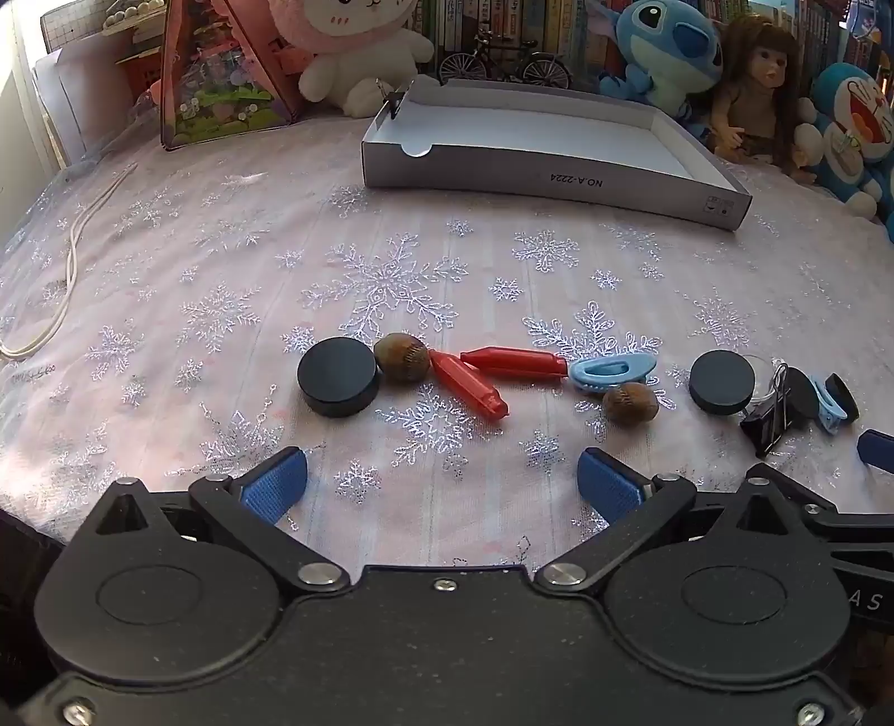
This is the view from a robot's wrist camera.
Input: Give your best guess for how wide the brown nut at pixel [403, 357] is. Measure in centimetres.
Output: 2.1 centimetres.
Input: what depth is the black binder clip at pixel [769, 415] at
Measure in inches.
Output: 5.8 inches.
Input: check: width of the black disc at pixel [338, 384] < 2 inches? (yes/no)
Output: Yes.
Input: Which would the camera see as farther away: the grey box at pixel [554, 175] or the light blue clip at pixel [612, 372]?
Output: The grey box.
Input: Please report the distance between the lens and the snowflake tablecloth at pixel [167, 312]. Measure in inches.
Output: 7.8 inches.
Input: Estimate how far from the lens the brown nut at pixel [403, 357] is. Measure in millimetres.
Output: 168 millimetres.
